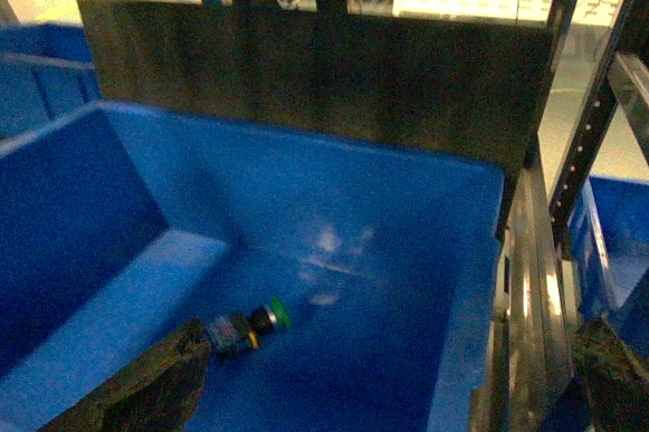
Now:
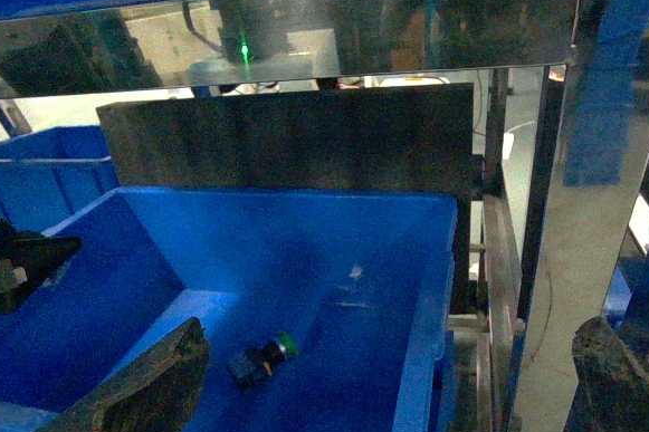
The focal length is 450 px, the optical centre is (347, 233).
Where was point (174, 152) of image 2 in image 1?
[169, 67]
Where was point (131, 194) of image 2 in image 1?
[113, 111]
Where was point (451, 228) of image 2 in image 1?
[497, 209]
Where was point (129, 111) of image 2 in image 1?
[117, 8]
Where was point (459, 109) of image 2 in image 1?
[528, 64]
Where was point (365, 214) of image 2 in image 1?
[390, 175]
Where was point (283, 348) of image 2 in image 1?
[273, 318]
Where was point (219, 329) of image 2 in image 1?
[203, 285]
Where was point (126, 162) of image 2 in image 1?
[111, 71]
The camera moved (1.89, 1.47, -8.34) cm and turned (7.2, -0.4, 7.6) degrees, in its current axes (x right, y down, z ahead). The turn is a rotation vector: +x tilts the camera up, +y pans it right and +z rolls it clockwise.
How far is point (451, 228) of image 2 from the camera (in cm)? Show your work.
Same point in image 1: (497, 209)
Lens distortion: small
Corrected for the turn = (497, 209) rotated by (-7.2, 0.4, -7.6) degrees = (500, 246)
Shift in x = 500 - 451 = 49 px
Pixels from centre = 500 - 347 = 153 px
Depth = (focal length * move right - pixels from centre * move ahead) / shift = (450 * 1.89 - 153 * (-8.34)) / 49 = (850.5 - (-1276.02)) / 49 = 2126.52 / 49 = 43.4 cm
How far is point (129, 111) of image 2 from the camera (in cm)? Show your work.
Same point in image 1: (117, 8)
Lens distortion: small
Corrected for the turn = (117, 8) rotated by (-7.2, 0.4, -7.6) degrees = (109, 105)
Shift in x = 109 - 129 = -20 px
Pixels from centre = 109 - 347 = -238 px
Depth = (focal length * move right - pixels from centre * move ahead) / shift = (450 * 1.89 - (-238) * (-8.34)) / (-20) = (850.5 - 1984.92) / (-20) = -1134.42 / (-20) = 56.7 cm
